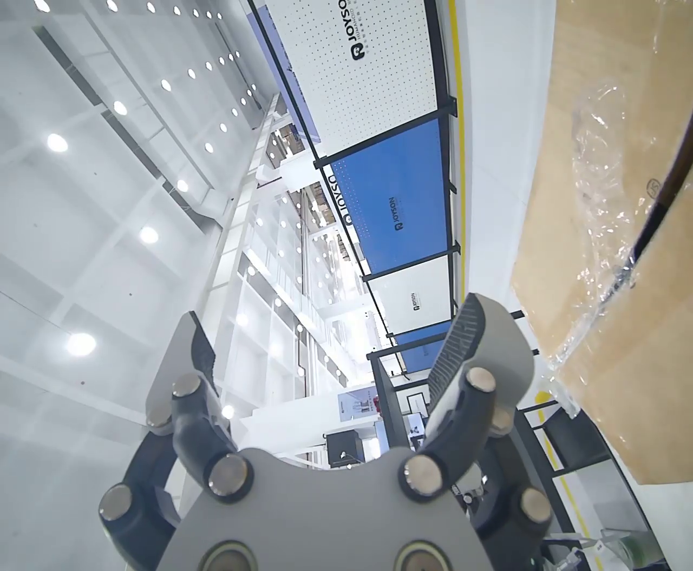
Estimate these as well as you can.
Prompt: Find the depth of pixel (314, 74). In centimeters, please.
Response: ~173.8 cm.

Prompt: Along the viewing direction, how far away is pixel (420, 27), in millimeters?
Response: ~1581 mm.

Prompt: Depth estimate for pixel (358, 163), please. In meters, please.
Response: ~2.162 m.

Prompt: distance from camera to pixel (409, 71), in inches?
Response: ~69.7 in.

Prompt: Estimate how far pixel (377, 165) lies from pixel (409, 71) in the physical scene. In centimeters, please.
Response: ~69.3 cm.

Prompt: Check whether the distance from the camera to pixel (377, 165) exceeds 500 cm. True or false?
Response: False.

